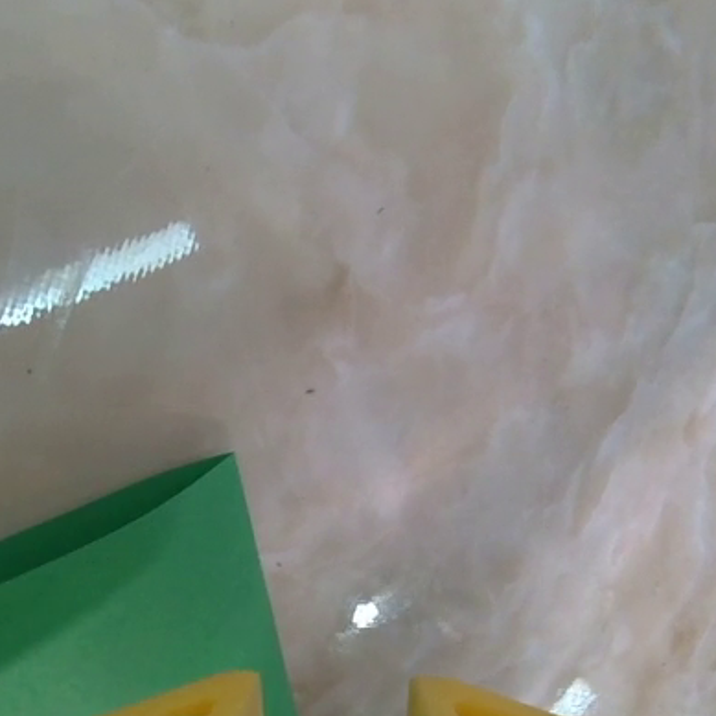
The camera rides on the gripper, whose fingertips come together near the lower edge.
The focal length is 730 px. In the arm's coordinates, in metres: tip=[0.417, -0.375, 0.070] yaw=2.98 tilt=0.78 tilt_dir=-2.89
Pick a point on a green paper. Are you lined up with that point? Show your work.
Green paper: pixel (127, 599)
Spot straight below the gripper: (156, 603)
Gap right in the picture ≈ -0.004 m
Gap up in the picture ≈ 0.002 m
Picture right, in the arm's axes = (cos(yaw), sin(yaw)) = (cos(2.98), sin(2.98)) = (-0.987, 0.161)
Picture up, in the arm's axes = (-sin(yaw), cos(yaw)) = (-0.161, -0.987)
Move = gap right · picture right + gap up · picture up = -0.004 · (-0.987, 0.161) + 0.002 · (-0.161, -0.987) = (0.004, -0.003) m
Target = tip + move = (0.417, -0.375) + (0.004, -0.003) = (0.421, -0.378) m
Distance to move = √(0.004² + (-0.003)²) = 0.005 m
Lined up (within 0.02 m)? 0.005 < 0.02, so yes
